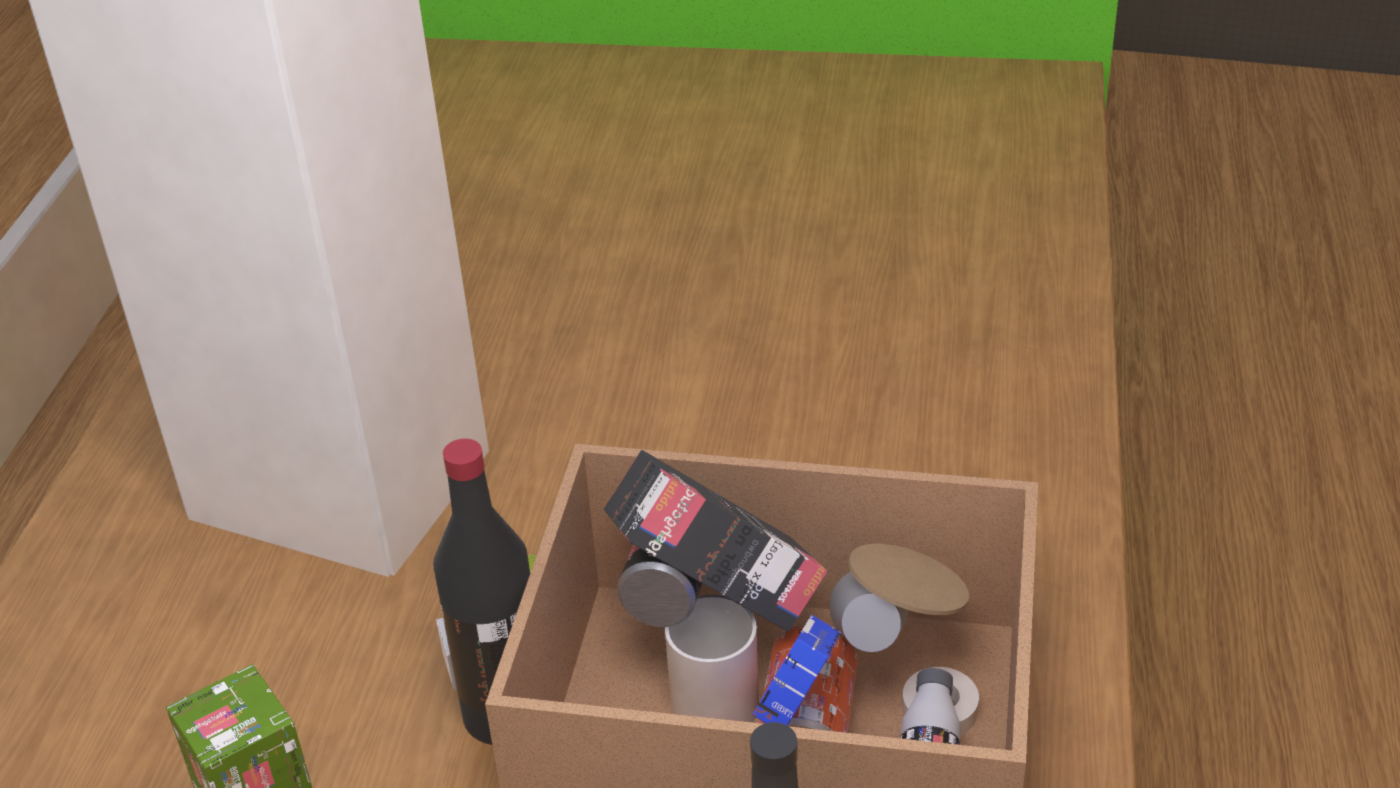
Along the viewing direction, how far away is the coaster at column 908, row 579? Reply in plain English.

About 1.47 metres.

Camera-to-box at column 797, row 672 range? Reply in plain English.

1.36 metres or so.

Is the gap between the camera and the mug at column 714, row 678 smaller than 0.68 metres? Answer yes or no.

no

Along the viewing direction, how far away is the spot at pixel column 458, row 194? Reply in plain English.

Close to 2.20 metres.

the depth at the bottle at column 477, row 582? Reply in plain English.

Approximately 1.41 metres.

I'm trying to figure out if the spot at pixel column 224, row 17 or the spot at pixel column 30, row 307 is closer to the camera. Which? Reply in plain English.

The spot at pixel column 224, row 17 is nearer.

